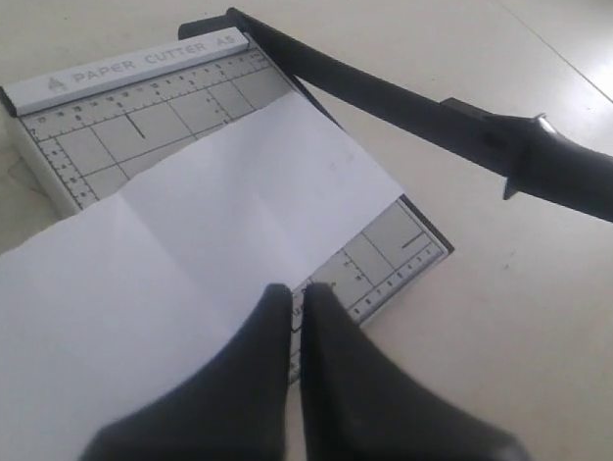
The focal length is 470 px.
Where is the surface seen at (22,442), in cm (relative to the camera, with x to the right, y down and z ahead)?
(-11.7, 8.7, 19.7)

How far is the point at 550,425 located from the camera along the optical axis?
0.313 meters

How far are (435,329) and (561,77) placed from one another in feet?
1.318

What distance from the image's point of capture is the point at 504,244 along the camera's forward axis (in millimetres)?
384

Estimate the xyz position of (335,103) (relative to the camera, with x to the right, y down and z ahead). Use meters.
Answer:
(0.025, -0.110, 0.406)

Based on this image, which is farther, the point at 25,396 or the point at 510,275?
the point at 510,275

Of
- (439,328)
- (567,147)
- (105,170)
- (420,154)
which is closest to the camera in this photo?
(567,147)

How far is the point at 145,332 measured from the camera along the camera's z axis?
22.4 cm

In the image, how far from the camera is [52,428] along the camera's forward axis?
202mm

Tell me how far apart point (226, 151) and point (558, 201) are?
18.8 cm

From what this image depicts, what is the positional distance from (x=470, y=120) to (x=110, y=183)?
0.660ft

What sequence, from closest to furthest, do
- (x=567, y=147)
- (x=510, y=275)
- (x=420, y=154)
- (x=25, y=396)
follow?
1. (x=25, y=396)
2. (x=567, y=147)
3. (x=510, y=275)
4. (x=420, y=154)

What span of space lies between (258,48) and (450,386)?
0.890 ft

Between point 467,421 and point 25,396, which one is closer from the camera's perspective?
point 467,421

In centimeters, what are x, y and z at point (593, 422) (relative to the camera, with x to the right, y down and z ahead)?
(19.1, 12.7, 32.5)

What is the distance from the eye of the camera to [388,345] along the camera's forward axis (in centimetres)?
30.3

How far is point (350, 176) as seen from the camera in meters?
0.312

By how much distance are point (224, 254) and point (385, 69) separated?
0.288m

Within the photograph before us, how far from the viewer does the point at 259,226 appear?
0.892 ft

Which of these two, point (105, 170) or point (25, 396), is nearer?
point (25, 396)

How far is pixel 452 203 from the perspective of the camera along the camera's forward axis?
390mm

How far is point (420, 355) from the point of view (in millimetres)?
307

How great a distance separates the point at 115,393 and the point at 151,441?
0.180 metres
